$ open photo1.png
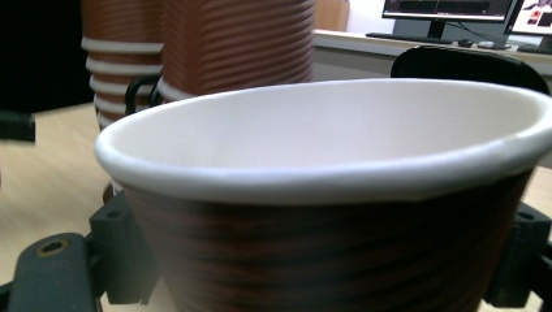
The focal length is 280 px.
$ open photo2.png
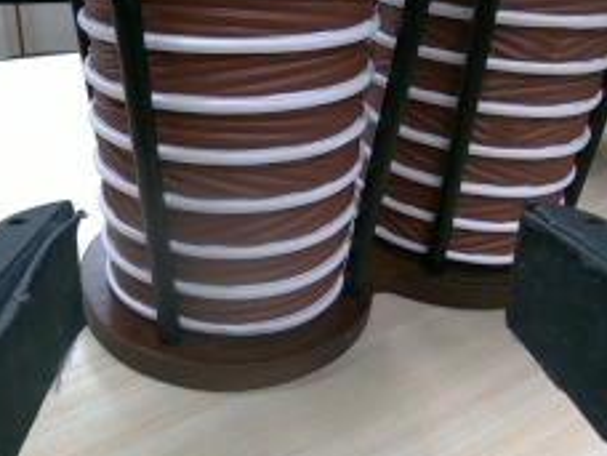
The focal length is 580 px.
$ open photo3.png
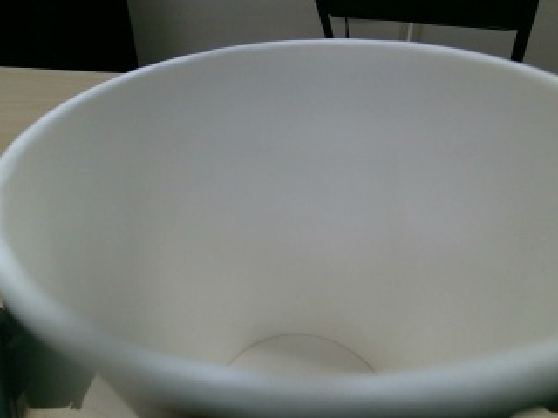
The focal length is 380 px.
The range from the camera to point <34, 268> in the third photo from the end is 64mm.
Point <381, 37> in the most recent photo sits 1263mm from the camera.
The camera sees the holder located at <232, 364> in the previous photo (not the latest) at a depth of 169mm.
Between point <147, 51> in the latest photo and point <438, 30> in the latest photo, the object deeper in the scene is point <147, 51> in the latest photo.
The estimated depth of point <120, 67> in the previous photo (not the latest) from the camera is 128mm.
